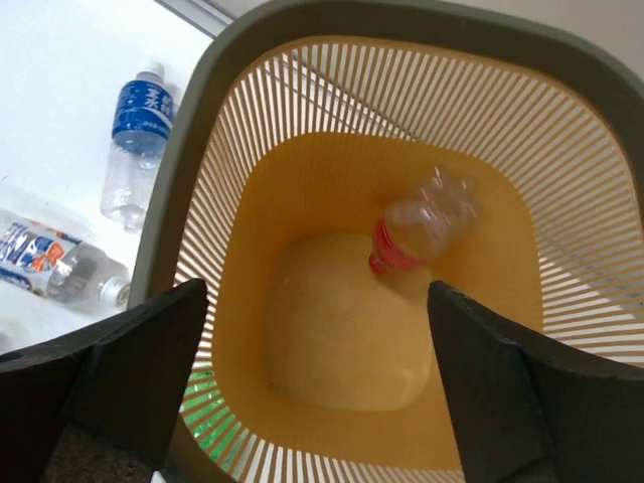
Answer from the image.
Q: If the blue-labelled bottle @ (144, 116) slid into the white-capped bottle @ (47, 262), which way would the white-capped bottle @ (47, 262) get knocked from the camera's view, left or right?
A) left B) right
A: A) left
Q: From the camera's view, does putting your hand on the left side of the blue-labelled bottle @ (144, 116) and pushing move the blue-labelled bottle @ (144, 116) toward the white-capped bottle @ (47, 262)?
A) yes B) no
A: B) no
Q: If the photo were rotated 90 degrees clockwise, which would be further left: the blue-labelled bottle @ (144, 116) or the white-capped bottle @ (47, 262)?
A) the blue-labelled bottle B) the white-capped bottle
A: B) the white-capped bottle
